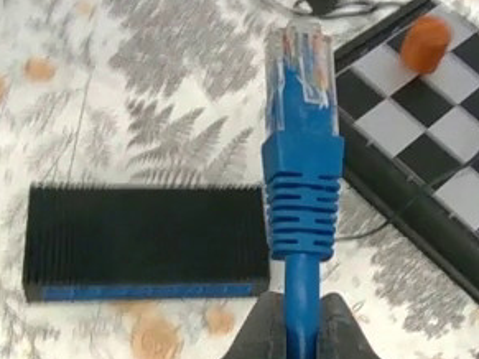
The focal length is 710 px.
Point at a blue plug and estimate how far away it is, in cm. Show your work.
Position in the image: (302, 152)
Edge pixels: (267, 218), (336, 218)
Span in the image = 336 − 267 = 69 px
Actual span ≈ 1.2 cm
Distance from the camera = focal length × actual span ÷ span in the image = 710 × 1.2 ÷ 69 = 12.3 cm
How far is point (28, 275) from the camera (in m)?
0.391
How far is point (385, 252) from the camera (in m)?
0.472
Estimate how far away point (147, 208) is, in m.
0.425
